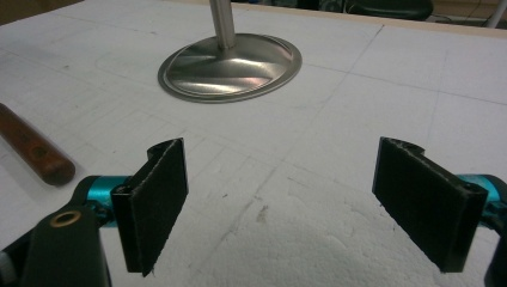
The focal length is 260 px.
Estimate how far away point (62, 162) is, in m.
0.16
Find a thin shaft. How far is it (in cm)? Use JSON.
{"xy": [223, 32], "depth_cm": 24.6}
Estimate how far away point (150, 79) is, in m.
0.26
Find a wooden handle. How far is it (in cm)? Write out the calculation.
Pixel: (52, 165)
Endpoints: (22, 156), (41, 135)
Span in the image = sqrt((41 - 22)^2 + (156 - 135)^2) = 28 px
Real span: about 1.8 cm
Depth = focal length * real span / span in the image = 260 * 1.8 / 28 = 16.7 cm
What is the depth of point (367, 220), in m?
0.13
